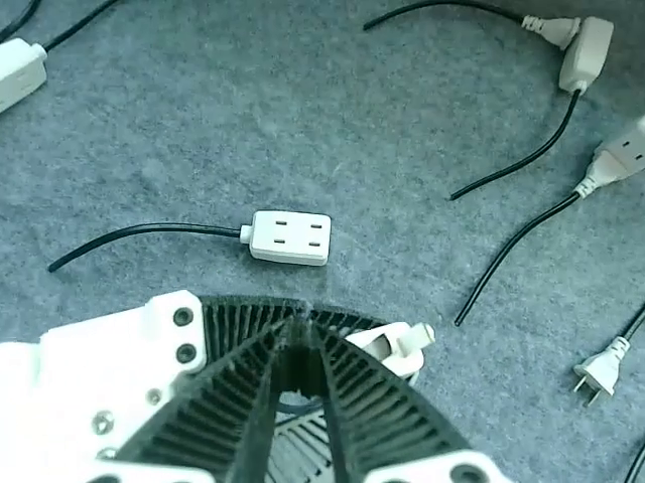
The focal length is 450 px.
Q: How far from the camera would you say pixel (529, 328) is in millimeters? Tell me briefly.
A: Roughly 308 mm.
Q: For this image, is the camera closer to pixel (143, 175) or not, when compared with pixel (201, 401)? Yes or no?
A: No.
Q: Find the real distance, not the image one, between pixel (508, 102) and pixel (509, 432). I need it in millimeters. Tell me briefly.
A: roughly 234 mm
Q: distance from camera to pixel (509, 432) in millimeters? Tell me briefly.
A: Estimated at 292 mm.
Q: How far does pixel (508, 102) lie from the point of view of this shot in millimeters? Answer in a sentence.
A: That's 343 mm.
Q: Pixel (525, 408) is how far from the camera in millimeters? Tell me briefly.
A: Somewhere near 297 mm.
Q: Check whether the distance from the camera to pixel (561, 391) is below 500 mm. Yes or no?
A: Yes.
